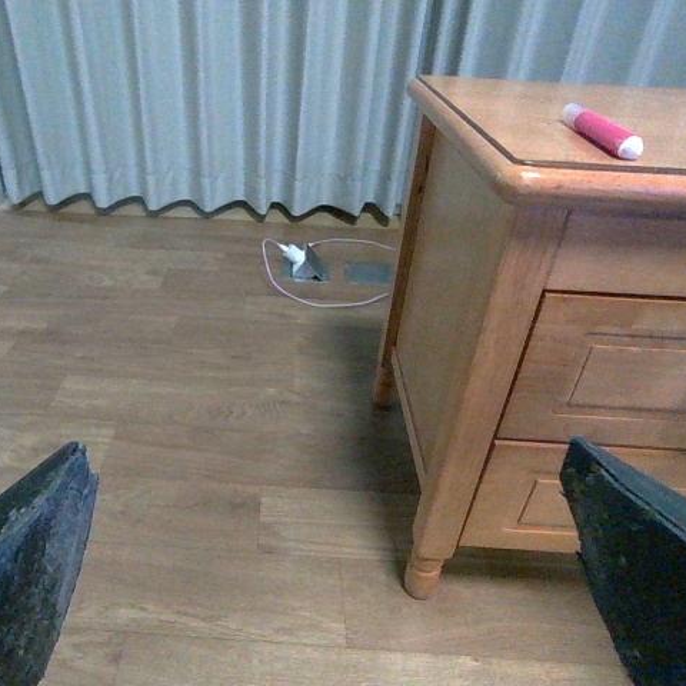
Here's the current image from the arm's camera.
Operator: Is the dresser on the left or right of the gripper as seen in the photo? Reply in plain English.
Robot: To line up with the dresser, the gripper must shift right.
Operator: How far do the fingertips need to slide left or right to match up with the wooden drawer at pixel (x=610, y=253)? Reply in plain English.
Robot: The lateral move that lines the hand up with the wooden drawer at pixel (x=610, y=253) is 243 mm to the right.
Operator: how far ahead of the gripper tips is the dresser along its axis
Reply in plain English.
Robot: Ignoring sideways offset, the dresser is ahead of the fingertips along the approach axis by 318 mm.
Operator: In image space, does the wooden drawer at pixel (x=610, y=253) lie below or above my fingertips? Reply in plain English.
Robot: In the image, the wooden drawer at pixel (x=610, y=253) is above the fingertips.
